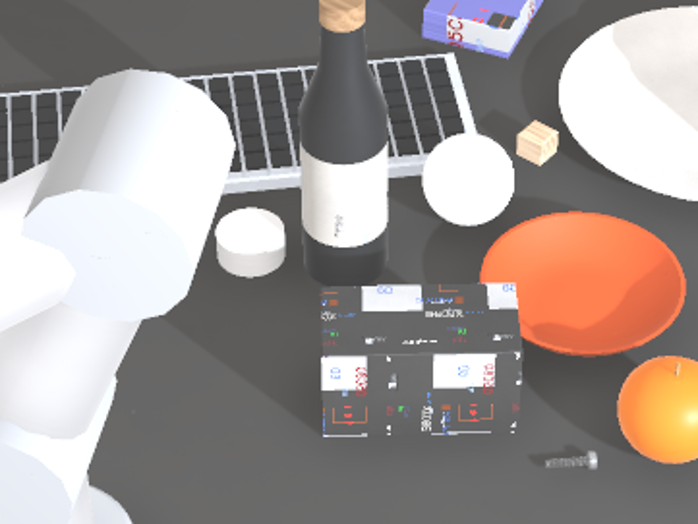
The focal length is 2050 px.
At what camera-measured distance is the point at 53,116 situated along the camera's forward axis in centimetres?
156.4

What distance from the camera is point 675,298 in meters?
1.41

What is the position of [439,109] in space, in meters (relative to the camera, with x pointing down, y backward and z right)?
(-0.117, -1.567, 0.070)

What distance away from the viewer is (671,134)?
1563mm

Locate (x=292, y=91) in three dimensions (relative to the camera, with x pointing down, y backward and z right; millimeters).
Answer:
(-131, -1584, -43)

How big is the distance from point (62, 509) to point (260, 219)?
1.266ft

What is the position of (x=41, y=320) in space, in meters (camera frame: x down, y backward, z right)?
(0.030, -1.059, -0.158)

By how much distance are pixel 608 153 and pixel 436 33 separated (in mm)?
203

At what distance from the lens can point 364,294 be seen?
1335 mm

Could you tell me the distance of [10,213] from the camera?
1.00 m

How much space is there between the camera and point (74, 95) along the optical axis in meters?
1.58

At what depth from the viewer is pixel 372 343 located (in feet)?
4.28

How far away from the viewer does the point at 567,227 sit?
146.3cm

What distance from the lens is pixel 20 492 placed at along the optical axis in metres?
1.13
